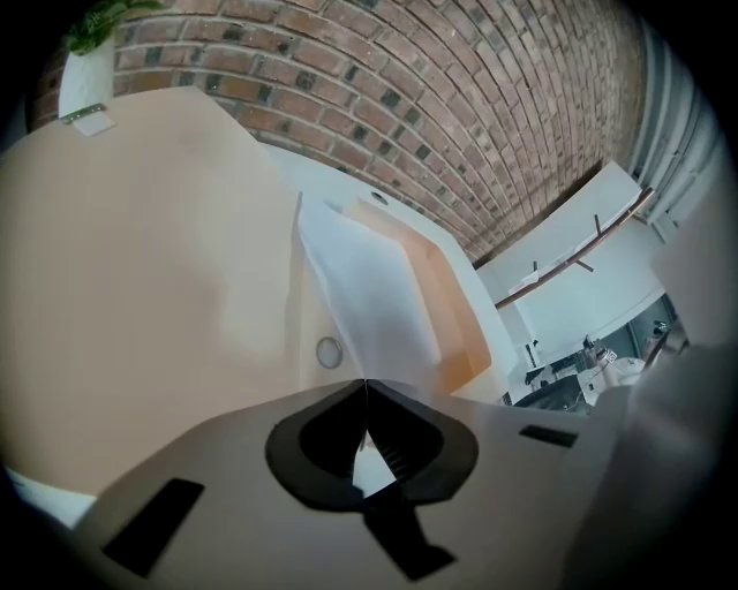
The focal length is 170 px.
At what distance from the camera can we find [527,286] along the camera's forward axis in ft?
2.099

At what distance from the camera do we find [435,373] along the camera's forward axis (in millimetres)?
215

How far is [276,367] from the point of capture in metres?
0.115

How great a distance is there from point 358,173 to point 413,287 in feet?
1.277

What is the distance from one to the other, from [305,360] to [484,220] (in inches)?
39.54

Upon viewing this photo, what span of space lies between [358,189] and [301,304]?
36.7cm

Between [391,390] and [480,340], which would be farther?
[480,340]

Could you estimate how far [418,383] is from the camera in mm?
191

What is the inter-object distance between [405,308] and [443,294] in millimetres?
89

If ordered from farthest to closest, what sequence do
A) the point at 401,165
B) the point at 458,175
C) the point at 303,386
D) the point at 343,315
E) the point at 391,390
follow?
the point at 458,175 → the point at 401,165 → the point at 343,315 → the point at 303,386 → the point at 391,390

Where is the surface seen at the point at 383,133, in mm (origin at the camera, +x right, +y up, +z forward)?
(47, 422, 354)

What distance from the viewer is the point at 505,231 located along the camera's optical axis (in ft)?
2.843

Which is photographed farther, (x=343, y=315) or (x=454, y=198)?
(x=454, y=198)

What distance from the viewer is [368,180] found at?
47.3 cm

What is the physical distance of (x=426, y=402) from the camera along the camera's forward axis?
7.4 centimetres

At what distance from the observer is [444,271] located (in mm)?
289

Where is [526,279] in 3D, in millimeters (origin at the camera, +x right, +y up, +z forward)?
(727, 71, 620)

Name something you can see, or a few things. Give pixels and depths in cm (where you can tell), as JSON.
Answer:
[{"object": "paper", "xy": [369, 304], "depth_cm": 21.3}, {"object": "folder", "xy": [150, 254]}]
